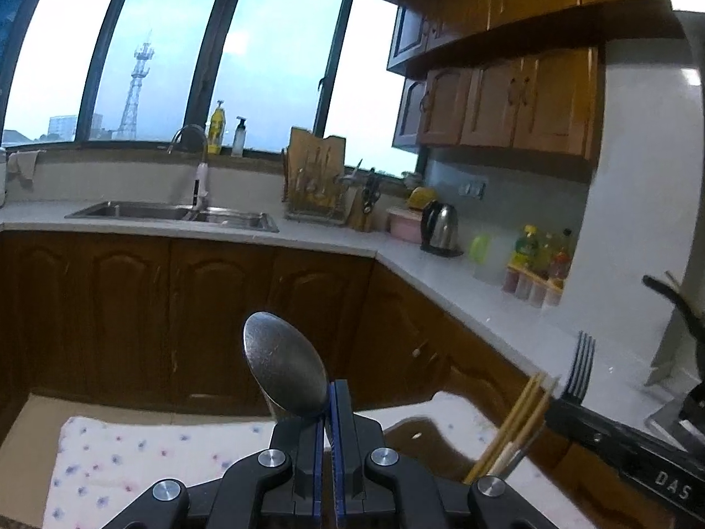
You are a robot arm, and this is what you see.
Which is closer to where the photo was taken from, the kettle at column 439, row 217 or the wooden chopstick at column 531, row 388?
Looks like the wooden chopstick.

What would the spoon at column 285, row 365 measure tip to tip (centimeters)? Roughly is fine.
Around 4 cm long.

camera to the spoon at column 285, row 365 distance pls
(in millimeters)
100 mm.

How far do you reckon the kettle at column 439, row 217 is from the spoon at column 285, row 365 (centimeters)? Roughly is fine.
Somewhere around 140 cm.

